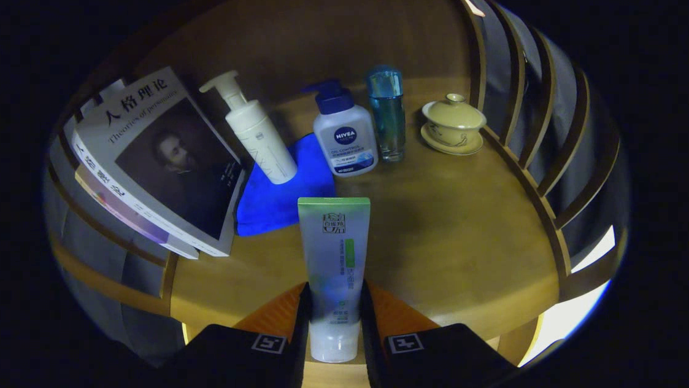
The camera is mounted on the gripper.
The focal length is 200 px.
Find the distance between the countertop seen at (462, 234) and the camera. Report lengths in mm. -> It's about 176 millimeters away.
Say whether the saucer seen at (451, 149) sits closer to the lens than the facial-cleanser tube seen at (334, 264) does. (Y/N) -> N
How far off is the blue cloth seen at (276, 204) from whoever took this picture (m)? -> Looks like 0.23 meters.
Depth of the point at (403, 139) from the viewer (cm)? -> That's 23 centimeters.
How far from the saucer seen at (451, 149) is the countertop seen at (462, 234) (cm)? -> Looks like 13 centimeters.
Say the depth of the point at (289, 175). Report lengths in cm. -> It's about 26 centimeters away.
